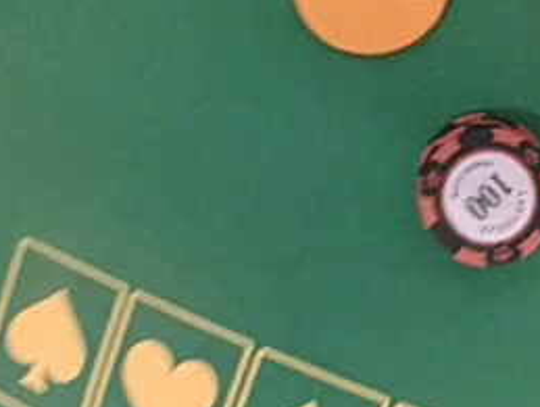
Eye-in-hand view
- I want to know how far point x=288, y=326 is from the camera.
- 8.5 inches
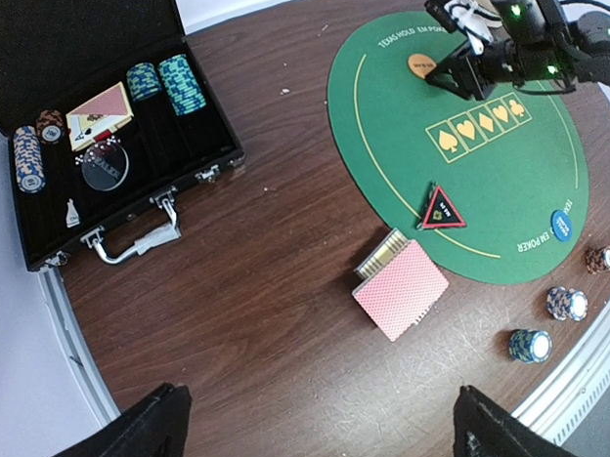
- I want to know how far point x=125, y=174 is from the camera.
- 13.6 inches
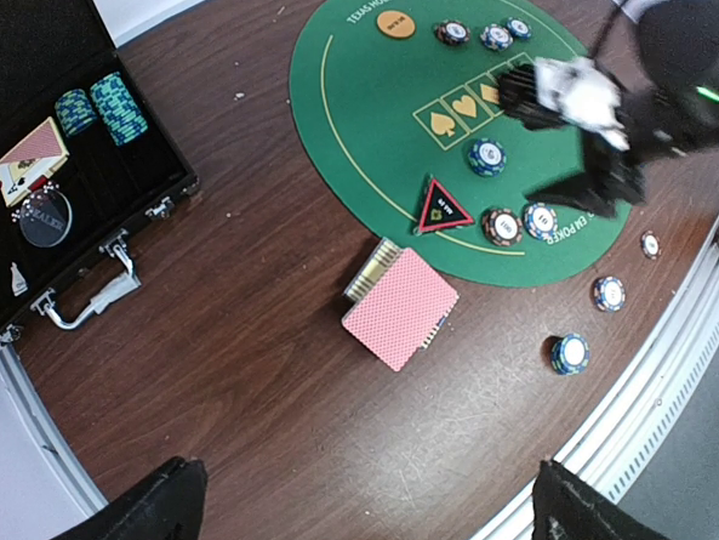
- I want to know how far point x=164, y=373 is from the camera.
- 13.4 inches
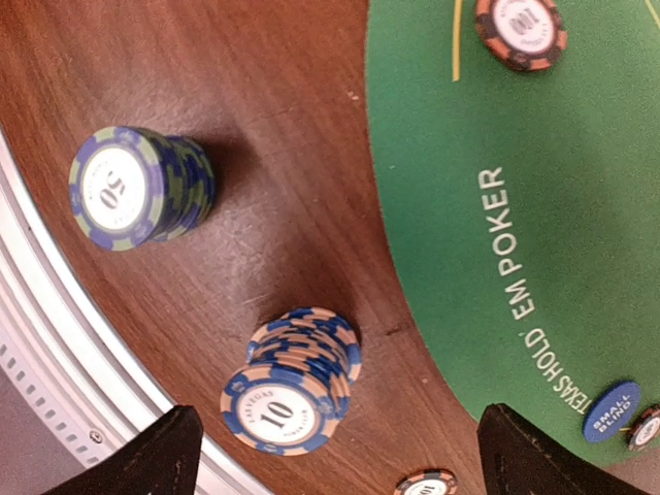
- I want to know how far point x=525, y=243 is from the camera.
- 5.4 inches
